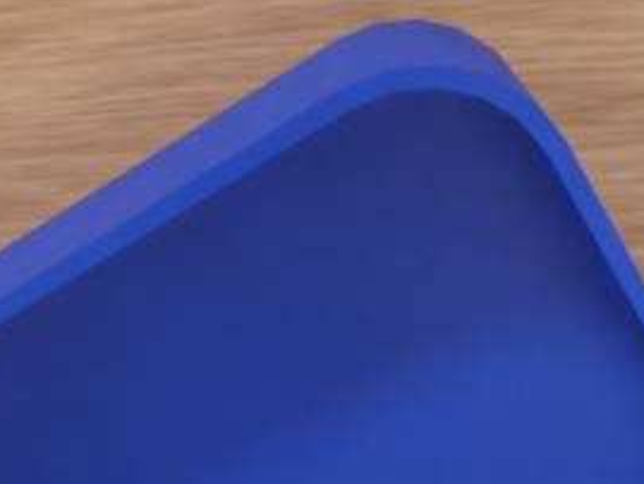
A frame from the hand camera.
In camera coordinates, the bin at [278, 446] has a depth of 12.4 inches.
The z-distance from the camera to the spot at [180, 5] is 10.6 inches.
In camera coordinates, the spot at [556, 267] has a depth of 11.5 inches.
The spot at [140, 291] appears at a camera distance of 11.6 inches.
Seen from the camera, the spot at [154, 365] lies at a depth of 12.0 inches.
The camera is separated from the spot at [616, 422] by 12.2 inches.
